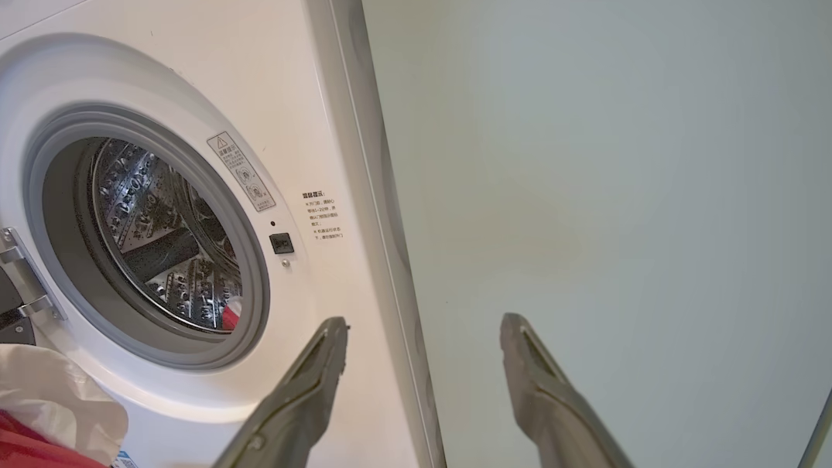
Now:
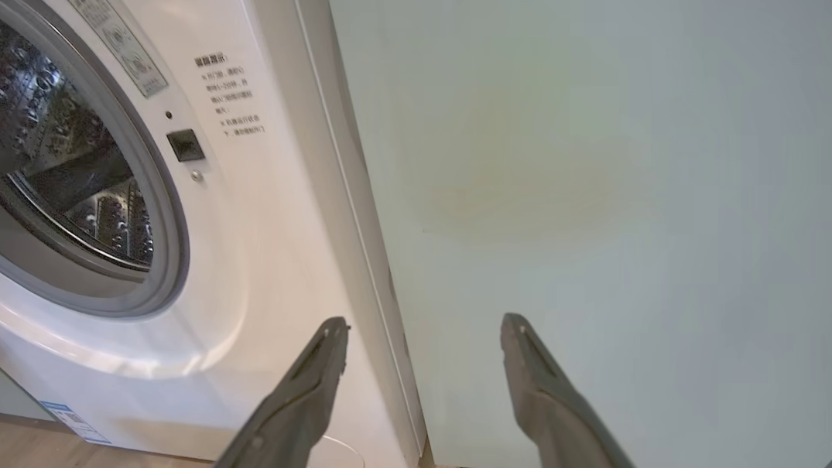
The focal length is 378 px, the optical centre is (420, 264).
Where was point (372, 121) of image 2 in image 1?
[414, 231]
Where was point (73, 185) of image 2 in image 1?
[151, 262]
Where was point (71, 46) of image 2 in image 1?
[209, 178]
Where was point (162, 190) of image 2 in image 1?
[256, 272]
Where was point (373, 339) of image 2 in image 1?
[403, 385]
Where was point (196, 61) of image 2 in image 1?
[303, 195]
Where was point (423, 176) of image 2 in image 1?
[447, 265]
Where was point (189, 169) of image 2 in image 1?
[281, 259]
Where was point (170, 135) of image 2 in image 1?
[271, 236]
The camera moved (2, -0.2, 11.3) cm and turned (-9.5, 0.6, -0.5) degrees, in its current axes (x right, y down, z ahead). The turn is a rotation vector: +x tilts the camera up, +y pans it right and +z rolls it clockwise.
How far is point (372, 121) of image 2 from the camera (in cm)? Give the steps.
In image 1: (414, 231)
Lens distortion: small
With the camera's turn undone = (414, 231) rotated by (9.5, -0.6, 0.5) degrees = (410, 166)
Shift in y = 166 - 121 = 45 px
Pixels from centre = 166 - 264 = -98 px
Depth = (focal length * move down - pixels from centre * move ahead) / shift = (378 * (-0.2) - (-98) * 11.3) / 45 = (-75.6 - (-1107.4)) / 45 = 1031.8 / 45 = 22.9 cm
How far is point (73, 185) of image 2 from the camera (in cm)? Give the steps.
In image 1: (151, 262)
Lens distortion: too large to triangulate
Depth ≈ 51.2 cm
